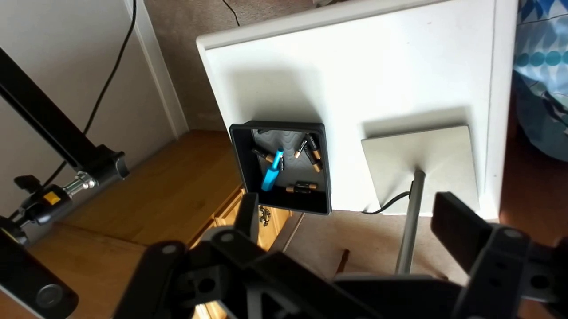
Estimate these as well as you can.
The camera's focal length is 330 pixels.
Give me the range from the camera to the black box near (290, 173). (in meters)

0.632m

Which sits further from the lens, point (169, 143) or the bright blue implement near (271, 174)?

point (169, 143)

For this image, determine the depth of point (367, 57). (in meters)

0.459m

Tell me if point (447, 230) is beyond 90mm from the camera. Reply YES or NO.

YES

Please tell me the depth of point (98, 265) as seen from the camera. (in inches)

36.5in

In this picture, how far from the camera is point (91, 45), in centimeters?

129.2cm

